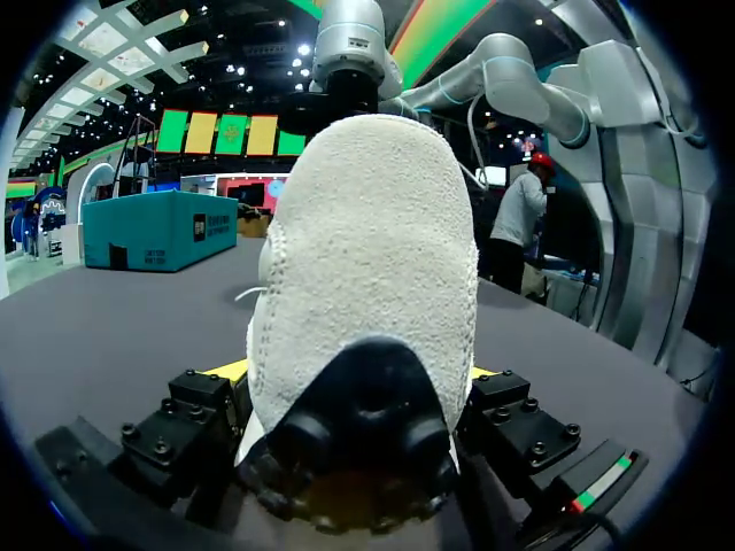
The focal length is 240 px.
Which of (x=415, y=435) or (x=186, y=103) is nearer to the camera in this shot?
(x=415, y=435)

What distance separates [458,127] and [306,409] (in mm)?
3133

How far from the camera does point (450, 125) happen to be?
2311 millimetres

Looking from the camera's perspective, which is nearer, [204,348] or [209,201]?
[204,348]

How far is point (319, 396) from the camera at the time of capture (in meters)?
0.046

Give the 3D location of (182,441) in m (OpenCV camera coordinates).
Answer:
(-0.044, 0.042, 0.037)

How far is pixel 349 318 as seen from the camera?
5.0cm

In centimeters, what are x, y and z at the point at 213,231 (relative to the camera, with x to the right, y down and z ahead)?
(-33.9, -10.1, 48.7)

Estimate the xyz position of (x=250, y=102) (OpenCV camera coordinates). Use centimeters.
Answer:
(-239.4, -380.5, 399.4)

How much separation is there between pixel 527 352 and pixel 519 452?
186 millimetres

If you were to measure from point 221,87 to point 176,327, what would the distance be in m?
6.280

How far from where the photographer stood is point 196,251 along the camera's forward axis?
0.413 meters

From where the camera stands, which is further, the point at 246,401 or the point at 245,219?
the point at 245,219

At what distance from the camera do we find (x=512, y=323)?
25.0 cm

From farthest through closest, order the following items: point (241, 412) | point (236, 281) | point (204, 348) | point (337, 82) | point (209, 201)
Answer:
point (209, 201) > point (236, 281) > point (337, 82) > point (204, 348) > point (241, 412)

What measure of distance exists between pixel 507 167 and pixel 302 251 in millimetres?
5368

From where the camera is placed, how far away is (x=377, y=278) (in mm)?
51

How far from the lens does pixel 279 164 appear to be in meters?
4.587

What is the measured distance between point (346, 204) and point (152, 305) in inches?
10.93

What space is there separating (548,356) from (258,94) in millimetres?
6075

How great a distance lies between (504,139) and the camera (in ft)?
12.096

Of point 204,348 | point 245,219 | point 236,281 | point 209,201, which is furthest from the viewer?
point 245,219

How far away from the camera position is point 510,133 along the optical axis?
3.526 m
